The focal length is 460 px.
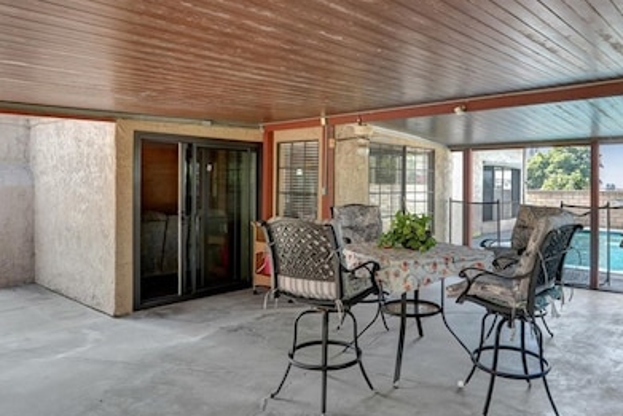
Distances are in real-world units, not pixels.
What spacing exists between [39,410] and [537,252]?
342 cm

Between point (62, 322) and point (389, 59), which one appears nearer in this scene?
point (389, 59)

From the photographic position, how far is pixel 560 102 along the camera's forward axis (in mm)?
4162

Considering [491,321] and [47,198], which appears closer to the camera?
[491,321]

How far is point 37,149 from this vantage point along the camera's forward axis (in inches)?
289

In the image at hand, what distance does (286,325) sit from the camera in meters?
5.10

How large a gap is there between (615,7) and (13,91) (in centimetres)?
479

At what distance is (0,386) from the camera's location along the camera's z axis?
3872 millimetres

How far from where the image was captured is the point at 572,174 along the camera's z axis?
605 inches

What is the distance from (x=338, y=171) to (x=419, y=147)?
2646mm

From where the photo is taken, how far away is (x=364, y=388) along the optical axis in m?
3.52

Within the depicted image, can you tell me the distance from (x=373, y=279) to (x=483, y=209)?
8827 millimetres

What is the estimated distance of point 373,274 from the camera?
3.26 meters

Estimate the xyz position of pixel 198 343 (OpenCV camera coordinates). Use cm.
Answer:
(-103, 126, 464)

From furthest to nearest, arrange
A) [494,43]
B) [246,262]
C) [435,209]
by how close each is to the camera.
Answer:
[435,209] > [246,262] > [494,43]

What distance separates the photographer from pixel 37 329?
530 cm

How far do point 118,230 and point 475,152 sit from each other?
22.7 ft

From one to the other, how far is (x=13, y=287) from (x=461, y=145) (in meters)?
7.80

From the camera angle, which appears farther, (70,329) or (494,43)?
(70,329)

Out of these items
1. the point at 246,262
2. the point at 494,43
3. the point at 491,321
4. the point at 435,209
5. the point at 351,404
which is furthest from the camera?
the point at 435,209

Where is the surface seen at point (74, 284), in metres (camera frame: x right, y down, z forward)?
(-2.99, 0.95, 6.49)

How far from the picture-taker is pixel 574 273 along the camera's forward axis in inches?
286

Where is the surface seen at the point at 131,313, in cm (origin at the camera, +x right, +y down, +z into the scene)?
(-204, 120, 580)
